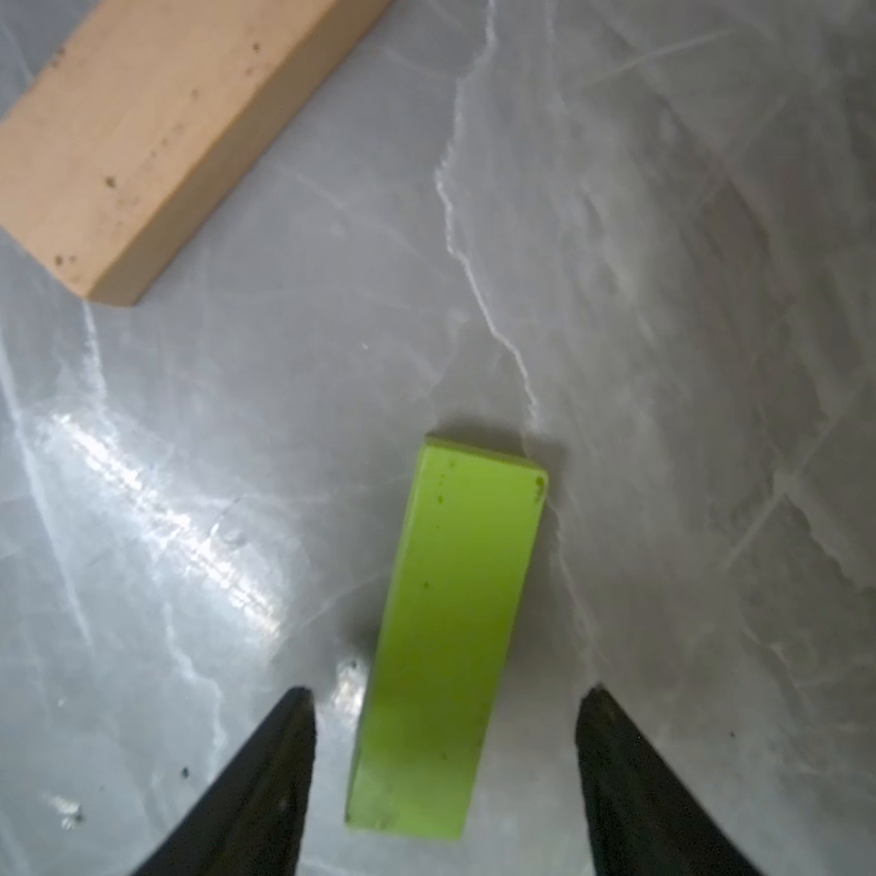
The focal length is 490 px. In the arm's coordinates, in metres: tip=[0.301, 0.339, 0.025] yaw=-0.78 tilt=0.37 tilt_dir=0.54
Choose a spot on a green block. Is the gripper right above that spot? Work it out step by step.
Green block: pixel (459, 628)
Where the gripper would land: (445, 708)
Gap right in the picture: about 0.003 m
Gap up in the picture: about 0.016 m
Picture right, in the arm's axes = (cos(yaw), sin(yaw)) = (cos(-0.78), sin(-0.78)) = (0.711, -0.703)
Picture up, in the arm's axes = (-sin(yaw), cos(yaw)) = (0.703, 0.711)
Move = gap right * picture right + gap up * picture up = 0.003 * (0.711, -0.703) + 0.016 * (0.703, 0.711) = (0.013, 0.009) m
New position = tip + move = (0.301, 0.339) + (0.013, 0.009) = (0.314, 0.348) m
Distance to move = sqrt(0.013^2 + 0.009^2) = 0.016 m
Lined up (within 0.02 m)? 0.016 < 0.02, so yes
